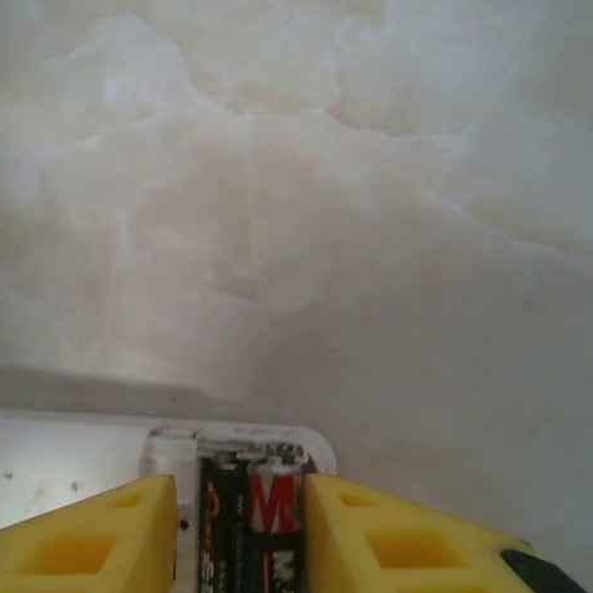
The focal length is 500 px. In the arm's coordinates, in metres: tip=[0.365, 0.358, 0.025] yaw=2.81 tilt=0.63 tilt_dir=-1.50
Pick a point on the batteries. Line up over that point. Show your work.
Batteries: pixel (274, 509)
Where the gripper would land: (241, 499)
Error right in the image ≈ 0.006 m
Error up in the image ≈ -0.002 m
Image right, in the arm's axes = (cos(yaw), sin(yaw)) = (cos(2.81), sin(2.81)) = (-0.946, 0.326)
Image up, in the arm's axes = (-sin(yaw), cos(yaw)) = (-0.326, -0.946)
Move = error right × image right + error up × image up = 0.006 × (-0.946, 0.326) + (-0.002) × (-0.326, -0.946) = (-0.005, 0.004) m
New position = tip + move = (0.365, 0.358) + (-0.005, 0.004) = (0.360, 0.362) m
Distance to move = √((-0.005)² + 0.004²) = 0.006 m
Lined up already (within 0.02 m)? 0.006 < 0.02, so yes
